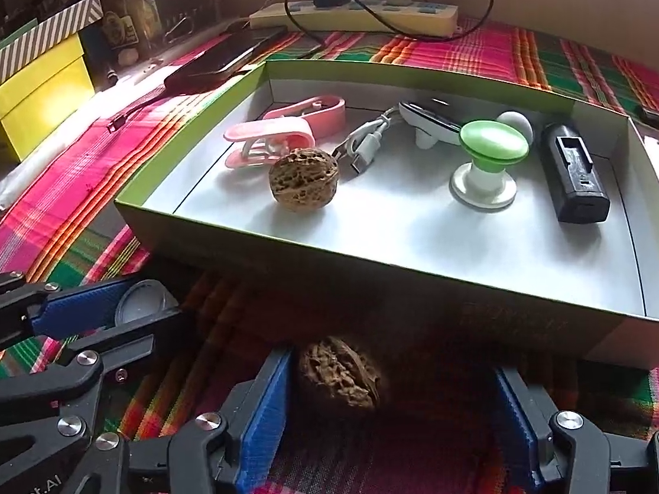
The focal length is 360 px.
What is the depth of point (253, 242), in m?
0.117
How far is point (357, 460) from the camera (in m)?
0.104
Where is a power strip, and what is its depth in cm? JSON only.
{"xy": [418, 18], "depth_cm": 33.1}
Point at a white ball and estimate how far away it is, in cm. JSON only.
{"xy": [513, 119], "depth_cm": 17.9}
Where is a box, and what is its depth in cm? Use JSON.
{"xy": [609, 292], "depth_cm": 13.9}
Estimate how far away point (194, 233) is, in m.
0.124
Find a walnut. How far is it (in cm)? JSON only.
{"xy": [303, 180], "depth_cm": 15.1}
